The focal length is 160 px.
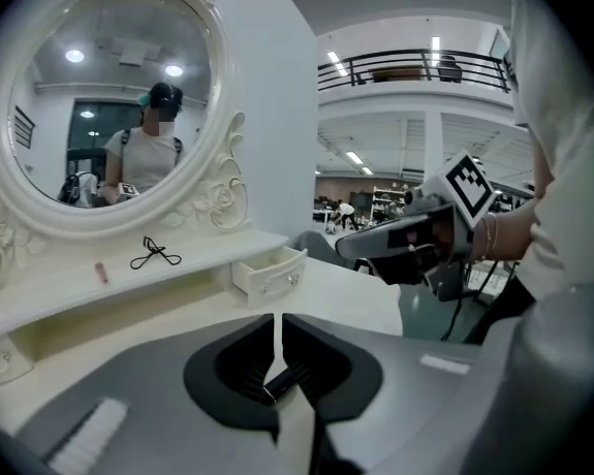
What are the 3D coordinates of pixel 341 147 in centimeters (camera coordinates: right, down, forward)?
(123.6, -245.7, 386.2)

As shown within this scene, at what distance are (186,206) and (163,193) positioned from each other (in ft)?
0.193

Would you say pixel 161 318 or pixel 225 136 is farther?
pixel 225 136

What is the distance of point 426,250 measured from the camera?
5.75 inches

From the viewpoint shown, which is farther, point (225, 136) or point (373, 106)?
point (373, 106)

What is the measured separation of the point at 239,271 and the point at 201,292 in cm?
10.1

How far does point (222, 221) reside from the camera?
0.369 meters

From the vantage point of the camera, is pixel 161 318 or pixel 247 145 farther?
pixel 247 145

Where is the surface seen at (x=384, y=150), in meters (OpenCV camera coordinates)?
(2.280, -2.234, 3.467)

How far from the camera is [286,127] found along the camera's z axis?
21.67 inches

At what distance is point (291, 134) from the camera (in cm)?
58.6

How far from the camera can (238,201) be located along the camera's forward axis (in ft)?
1.295

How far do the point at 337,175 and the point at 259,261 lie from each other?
181.75 inches

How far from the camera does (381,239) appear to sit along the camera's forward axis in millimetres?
155

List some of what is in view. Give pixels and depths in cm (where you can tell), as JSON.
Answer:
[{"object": "mirror", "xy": [100, 102]}, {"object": "short dark stick", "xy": [280, 380], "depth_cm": 13.7}]

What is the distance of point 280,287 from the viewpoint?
0.285m

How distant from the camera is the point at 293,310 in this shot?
0.270 metres

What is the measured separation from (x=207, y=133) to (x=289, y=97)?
0.468 m
